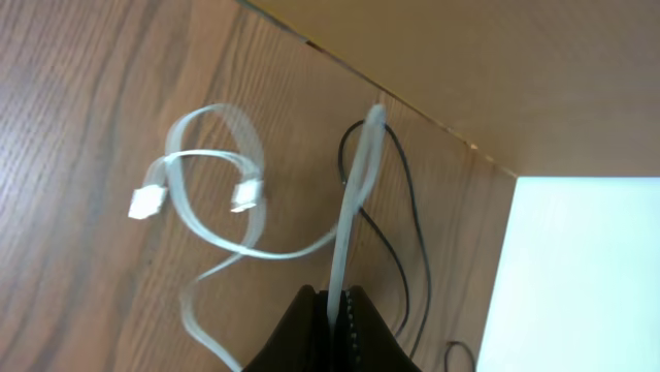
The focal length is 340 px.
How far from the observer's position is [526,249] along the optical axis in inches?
22.25

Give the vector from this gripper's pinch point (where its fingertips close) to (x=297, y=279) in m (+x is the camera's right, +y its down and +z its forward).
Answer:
(-0.039, 0.073, 0.289)

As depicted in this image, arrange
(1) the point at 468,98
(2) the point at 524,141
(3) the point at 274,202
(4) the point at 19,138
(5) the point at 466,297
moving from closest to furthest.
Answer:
(4) the point at 19,138
(3) the point at 274,202
(1) the point at 468,98
(2) the point at 524,141
(5) the point at 466,297

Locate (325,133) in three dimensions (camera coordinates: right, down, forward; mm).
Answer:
(-8, -62, 400)

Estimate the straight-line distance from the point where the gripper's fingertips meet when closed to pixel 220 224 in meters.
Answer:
0.267

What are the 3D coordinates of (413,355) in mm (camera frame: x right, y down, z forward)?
(118, 248, 488)

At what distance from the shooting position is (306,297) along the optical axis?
0.084 m

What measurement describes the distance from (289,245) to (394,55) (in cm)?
24.2

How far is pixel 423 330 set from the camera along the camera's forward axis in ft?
1.636

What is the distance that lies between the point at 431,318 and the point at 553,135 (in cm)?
30.9

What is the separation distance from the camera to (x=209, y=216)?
33.2 centimetres

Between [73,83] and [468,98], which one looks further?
[468,98]

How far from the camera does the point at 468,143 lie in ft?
1.776

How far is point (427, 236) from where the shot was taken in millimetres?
497

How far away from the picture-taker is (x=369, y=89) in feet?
1.422

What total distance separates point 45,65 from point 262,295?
28.0 centimetres

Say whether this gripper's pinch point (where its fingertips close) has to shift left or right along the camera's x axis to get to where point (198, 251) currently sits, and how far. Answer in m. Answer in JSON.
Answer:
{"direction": "left", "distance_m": 0.130}

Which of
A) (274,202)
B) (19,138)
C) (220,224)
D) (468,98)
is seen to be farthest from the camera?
(468,98)

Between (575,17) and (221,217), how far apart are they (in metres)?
0.346

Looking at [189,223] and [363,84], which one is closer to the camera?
[189,223]

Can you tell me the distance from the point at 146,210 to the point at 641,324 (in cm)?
59.9

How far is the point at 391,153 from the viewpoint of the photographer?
0.456 m

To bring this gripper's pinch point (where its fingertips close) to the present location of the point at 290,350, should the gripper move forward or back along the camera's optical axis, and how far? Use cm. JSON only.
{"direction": "back", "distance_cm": 3.4}

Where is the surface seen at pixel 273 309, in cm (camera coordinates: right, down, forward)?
(-6.5, 13.6, 37.0)

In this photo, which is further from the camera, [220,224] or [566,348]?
[566,348]

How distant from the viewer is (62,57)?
0.878 ft

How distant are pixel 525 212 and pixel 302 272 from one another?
1.401 feet
